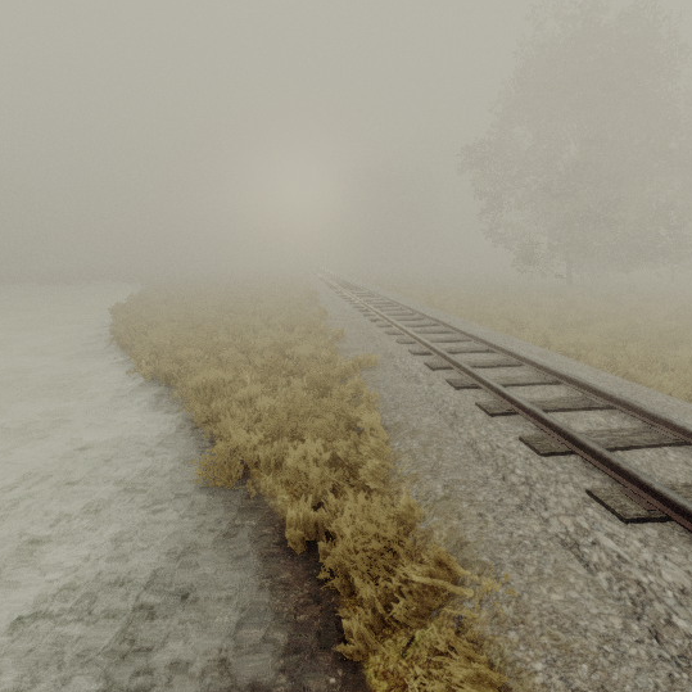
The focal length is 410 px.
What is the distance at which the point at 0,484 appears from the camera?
607 centimetres

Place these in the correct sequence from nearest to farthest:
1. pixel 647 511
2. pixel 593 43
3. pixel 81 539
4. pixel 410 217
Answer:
pixel 647 511
pixel 81 539
pixel 593 43
pixel 410 217

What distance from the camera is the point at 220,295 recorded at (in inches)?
1009

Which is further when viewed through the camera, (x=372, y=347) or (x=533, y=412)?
(x=372, y=347)

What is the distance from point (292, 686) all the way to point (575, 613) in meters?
2.12

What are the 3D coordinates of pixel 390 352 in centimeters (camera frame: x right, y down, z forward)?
(112, 14, 1030)

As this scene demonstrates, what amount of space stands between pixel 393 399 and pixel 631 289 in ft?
92.0

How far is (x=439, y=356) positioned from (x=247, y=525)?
5.78m

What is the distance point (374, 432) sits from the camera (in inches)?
232

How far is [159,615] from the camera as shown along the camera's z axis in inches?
150

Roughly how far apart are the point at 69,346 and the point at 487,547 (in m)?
15.7

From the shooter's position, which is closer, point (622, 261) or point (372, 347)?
point (372, 347)

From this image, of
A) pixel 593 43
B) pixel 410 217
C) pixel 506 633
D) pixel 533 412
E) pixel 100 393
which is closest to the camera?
pixel 506 633

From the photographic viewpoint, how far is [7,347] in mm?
15113

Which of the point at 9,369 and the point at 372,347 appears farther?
the point at 9,369

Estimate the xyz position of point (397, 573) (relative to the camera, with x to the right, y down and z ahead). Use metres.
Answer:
(0.43, 1.89, 3.55)

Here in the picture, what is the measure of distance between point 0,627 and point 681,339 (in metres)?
16.0

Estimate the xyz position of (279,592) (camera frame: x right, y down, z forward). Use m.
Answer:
(-0.63, 2.29, 3.95)

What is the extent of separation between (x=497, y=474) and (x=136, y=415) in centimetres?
687

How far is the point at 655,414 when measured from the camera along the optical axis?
5.66m

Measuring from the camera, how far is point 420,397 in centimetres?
740

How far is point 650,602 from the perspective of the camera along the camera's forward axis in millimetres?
3053

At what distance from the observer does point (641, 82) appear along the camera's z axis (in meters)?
21.7
